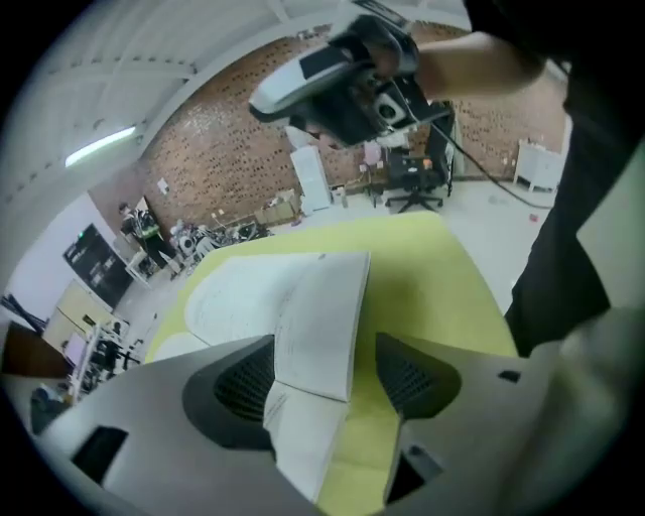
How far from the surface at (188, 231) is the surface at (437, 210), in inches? Just about 175.4 in.
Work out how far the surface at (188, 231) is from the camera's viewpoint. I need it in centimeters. 266.7 cm, roughly.
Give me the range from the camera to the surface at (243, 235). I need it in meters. The surface at (243, 235) sits about 2.017 m away.
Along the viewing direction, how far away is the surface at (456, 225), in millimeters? I'd say 1275 mm.
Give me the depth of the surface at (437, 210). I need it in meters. It's roughly 1.484 m from the lens.
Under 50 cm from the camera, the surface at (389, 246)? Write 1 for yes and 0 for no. 1
